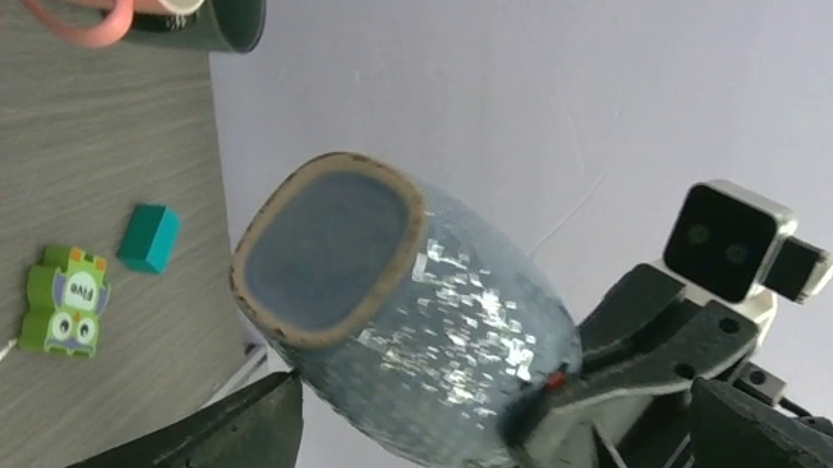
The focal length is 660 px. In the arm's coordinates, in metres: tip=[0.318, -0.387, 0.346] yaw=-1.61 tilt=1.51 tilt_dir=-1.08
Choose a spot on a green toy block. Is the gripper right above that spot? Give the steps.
Green toy block: pixel (67, 290)
Spot straight below the gripper: (471, 381)
Gap right in the image: about 0.251 m, ignoring height (the point only appears left of the landing spot because of the viewpoint)
Gap up in the image: about -0.070 m, ignoring height (the point only appears above the landing spot because of the viewpoint)
Image right, in the arm's axes = (cos(yaw), sin(yaw)) = (cos(-1.61), sin(-1.61)) = (-0.039, -0.999)
Image up, in the arm's axes = (-sin(yaw), cos(yaw)) = (0.999, -0.039)
Move = gap right * image right + gap up * image up = 0.251 * (-0.039, -0.999) + (-0.070) * (0.999, -0.039) = (-0.080, -0.248) m
Target = tip + move = (0.318, -0.387) + (-0.080, -0.248) = (0.238, -0.635) m
Distance to move = sqrt((-0.080)^2 + (-0.248)^2) = 0.261 m
Lined up (within 0.02 m)? 0.261 >= 0.02, so no
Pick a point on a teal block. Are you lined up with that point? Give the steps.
Teal block: pixel (143, 252)
Spot straight below the gripper: (471, 381)
Gap right in the image: about 0.331 m, ignoring height (the point only appears left of the landing spot because of the viewpoint)
Gap up in the image: about -0.066 m, ignoring height (the point only appears above the landing spot because of the viewpoint)
Image right, in the arm's axes = (cos(yaw), sin(yaw)) = (cos(-1.61), sin(-1.61)) = (-0.039, -0.999)
Image up, in the arm's axes = (-sin(yaw), cos(yaw)) = (0.999, -0.039)
Move = gap right * image right + gap up * image up = 0.331 * (-0.039, -0.999) + (-0.066) * (0.999, -0.039) = (-0.079, -0.328) m
Target = tip + move = (0.318, -0.387) + (-0.079, -0.328) = (0.239, -0.715) m
Distance to move = sqrt((-0.079)^2 + (-0.328)^2) = 0.337 m
Lined up (within 0.02 m)? 0.337 >= 0.02, so no
